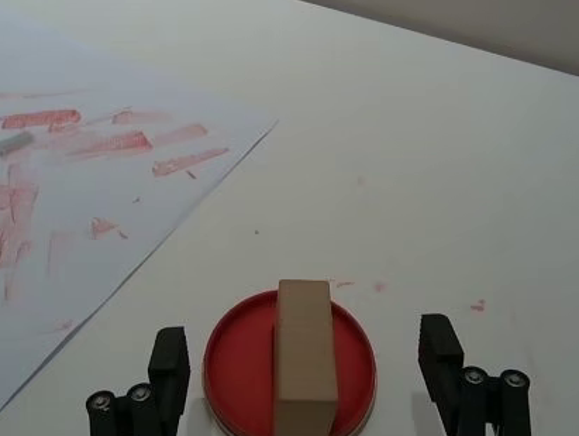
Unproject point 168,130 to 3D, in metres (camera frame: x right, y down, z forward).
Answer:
(-0.070, -0.051, 0.318)

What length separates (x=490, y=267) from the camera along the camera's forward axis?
262 mm

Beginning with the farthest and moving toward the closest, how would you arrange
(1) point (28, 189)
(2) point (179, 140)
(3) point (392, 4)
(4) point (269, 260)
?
1. (3) point (392, 4)
2. (2) point (179, 140)
3. (1) point (28, 189)
4. (4) point (269, 260)

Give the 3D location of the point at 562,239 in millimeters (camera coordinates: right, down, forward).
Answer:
(138, 11, 278)

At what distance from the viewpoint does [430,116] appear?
34.2 cm

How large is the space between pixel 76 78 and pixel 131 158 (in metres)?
0.09

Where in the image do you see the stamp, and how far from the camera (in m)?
[303, 357], 0.182 m

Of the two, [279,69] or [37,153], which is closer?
[37,153]

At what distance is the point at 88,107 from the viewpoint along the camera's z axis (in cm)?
32.8

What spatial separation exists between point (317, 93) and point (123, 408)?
0.25m

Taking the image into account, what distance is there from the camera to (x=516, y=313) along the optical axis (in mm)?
244

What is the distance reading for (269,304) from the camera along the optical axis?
0.23 m

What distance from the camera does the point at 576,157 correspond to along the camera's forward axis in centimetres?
32.4

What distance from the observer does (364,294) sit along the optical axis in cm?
24.7

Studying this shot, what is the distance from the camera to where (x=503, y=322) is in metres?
0.24

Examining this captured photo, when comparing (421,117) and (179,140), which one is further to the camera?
(421,117)

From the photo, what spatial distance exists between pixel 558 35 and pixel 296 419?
34.0cm

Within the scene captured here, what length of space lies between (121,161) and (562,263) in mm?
231
